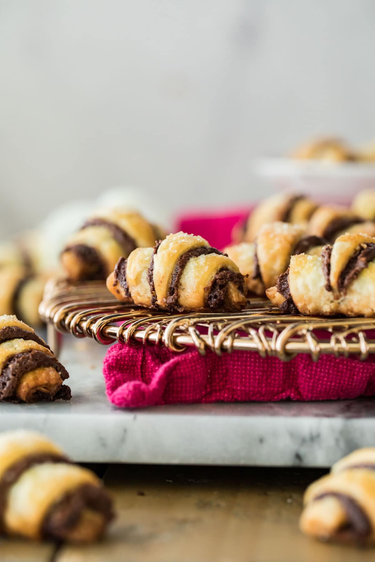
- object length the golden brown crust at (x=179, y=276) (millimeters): 60
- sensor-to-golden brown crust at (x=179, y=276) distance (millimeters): 470
